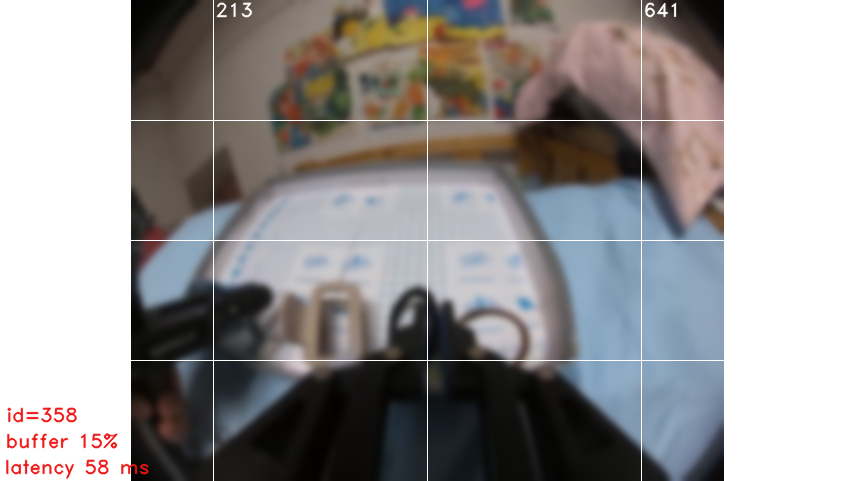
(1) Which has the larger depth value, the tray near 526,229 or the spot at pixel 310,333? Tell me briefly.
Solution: the tray near 526,229
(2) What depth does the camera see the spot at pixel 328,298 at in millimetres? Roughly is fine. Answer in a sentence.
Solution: The depth is 165 mm.
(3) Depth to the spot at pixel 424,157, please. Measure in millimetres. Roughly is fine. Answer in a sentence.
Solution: The camera is 896 mm from the spot at pixel 424,157.
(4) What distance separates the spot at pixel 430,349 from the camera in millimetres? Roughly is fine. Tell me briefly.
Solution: Maybe 109 mm.
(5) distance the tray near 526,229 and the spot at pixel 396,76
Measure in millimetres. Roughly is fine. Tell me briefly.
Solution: roughly 930 mm
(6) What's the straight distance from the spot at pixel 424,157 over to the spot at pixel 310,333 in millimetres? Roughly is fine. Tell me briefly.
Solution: Around 891 mm, point to point.
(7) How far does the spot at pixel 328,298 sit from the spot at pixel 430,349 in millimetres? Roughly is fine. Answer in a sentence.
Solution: It comes to 99 mm.
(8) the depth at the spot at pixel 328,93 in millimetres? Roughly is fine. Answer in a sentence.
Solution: It's roughly 796 mm from the lens.
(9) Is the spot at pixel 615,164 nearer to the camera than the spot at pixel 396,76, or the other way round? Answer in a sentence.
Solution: It looks like the spot at pixel 615,164 is nearer.
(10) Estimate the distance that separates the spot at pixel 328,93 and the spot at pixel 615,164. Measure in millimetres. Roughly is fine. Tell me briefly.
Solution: Roughly 1117 mm in a straight line.
